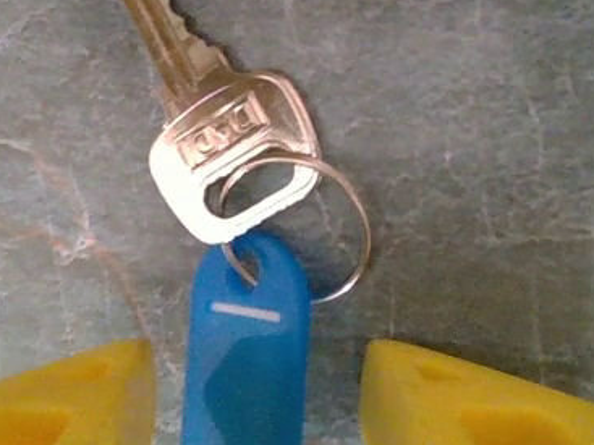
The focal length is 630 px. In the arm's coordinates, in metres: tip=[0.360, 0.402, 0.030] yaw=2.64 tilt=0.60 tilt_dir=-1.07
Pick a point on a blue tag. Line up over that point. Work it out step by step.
Blue tag: pixel (248, 330)
Going straight down, the gripper lands at: (263, 370)
Gap right in the image ≈ -0.002 m
Gap up in the image ≈ 0.006 m
Image right, in the arm's axes = (cos(yaw), sin(yaw)) = (cos(2.64), sin(2.64)) = (-0.877, 0.481)
Image up, in the arm's axes = (-sin(yaw), cos(yaw)) = (-0.481, -0.877)
Move = gap right × image right + gap up × image up = -0.002 × (-0.877, 0.481) + 0.006 × (-0.481, -0.877) = (-0.001, -0.006) m
New position = tip + move = (0.360, 0.402) + (-0.001, -0.006) = (0.359, 0.396) m
Distance to move = √((-0.001)² + (-0.006)²) = 0.006 m
Already lined up (within 0.02 m)? 0.006 < 0.02, so yes
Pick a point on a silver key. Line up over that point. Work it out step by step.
Silver key: pixel (227, 117)
Going straight down, the gripper lands at: (263, 370)
Gap right in the image ≈ -0.006 m
Gap up in the image ≈ 0.036 m
Image right, in the arm's axes = (cos(yaw), sin(yaw)) = (cos(2.64), sin(2.64)) = (-0.877, 0.481)
Image up, in the arm's axes = (-sin(yaw), cos(yaw)) = (-0.481, -0.877)
Move = gap right × image right + gap up × image up = -0.006 × (-0.877, 0.481) + 0.036 × (-0.481, -0.877) = (-0.012, -0.034) m
New position = tip + move = (0.360, 0.402) + (-0.012, -0.034) = (0.348, 0.368) m
Distance to move = √((-0.012)² + (-0.034)²) = 0.036 m
Already lined up (within 0.02 m)? 0.036 ≥ 0.02, so no
